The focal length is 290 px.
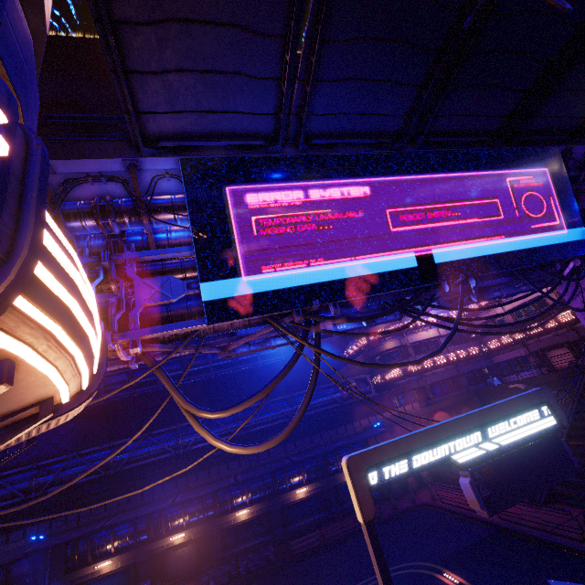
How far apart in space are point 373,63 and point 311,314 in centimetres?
674

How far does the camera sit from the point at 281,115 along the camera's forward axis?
7.70 metres

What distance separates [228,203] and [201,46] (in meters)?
3.27

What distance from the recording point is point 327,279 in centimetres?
804

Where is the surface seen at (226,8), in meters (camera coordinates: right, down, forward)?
(-1.32, -5.65, 5.82)

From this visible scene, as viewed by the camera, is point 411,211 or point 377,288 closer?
point 377,288

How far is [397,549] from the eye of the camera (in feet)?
57.5

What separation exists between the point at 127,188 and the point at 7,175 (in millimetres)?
7831

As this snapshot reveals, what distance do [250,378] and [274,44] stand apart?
4844cm

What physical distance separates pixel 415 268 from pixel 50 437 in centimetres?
3385

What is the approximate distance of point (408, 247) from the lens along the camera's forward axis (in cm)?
889

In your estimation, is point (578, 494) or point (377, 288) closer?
point (377, 288)

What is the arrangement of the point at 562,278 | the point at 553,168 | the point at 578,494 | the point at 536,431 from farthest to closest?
the point at 578,494, the point at 553,168, the point at 562,278, the point at 536,431

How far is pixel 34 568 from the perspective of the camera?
66.8 feet

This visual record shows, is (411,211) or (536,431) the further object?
(411,211)

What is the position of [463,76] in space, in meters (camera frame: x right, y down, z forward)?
(5.03, -6.34, 8.58)

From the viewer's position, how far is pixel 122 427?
112 feet

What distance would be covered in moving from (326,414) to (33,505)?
24.7 m

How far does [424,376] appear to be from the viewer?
32.2m

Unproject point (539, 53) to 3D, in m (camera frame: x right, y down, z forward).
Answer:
(7.26, -7.02, 8.59)

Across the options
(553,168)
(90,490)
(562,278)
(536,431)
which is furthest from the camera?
(90,490)

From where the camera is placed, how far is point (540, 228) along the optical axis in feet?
34.4

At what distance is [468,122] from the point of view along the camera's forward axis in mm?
10102
